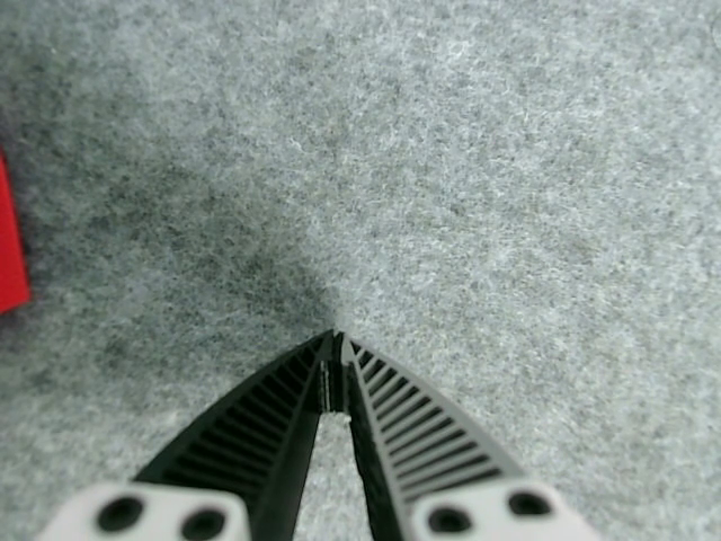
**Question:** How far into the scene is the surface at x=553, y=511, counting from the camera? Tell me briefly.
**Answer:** 74 mm or so.

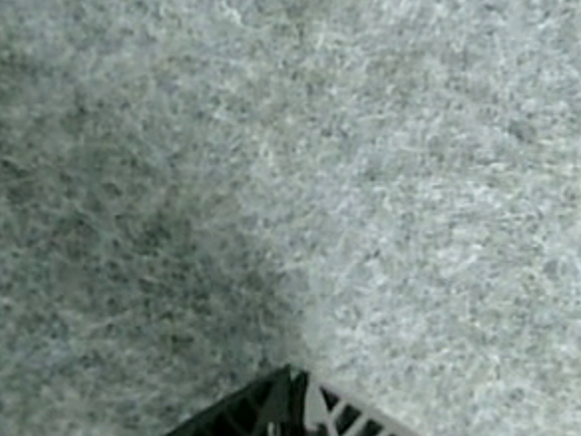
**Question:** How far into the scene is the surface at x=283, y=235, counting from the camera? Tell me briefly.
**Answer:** 128 mm or so.

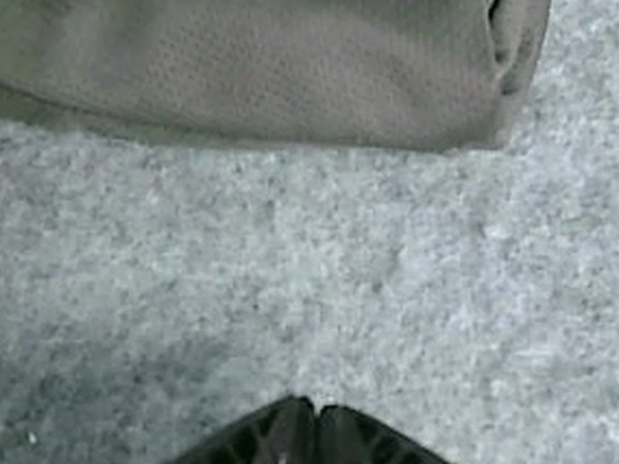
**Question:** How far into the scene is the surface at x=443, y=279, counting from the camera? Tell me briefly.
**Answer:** 163 mm or so.

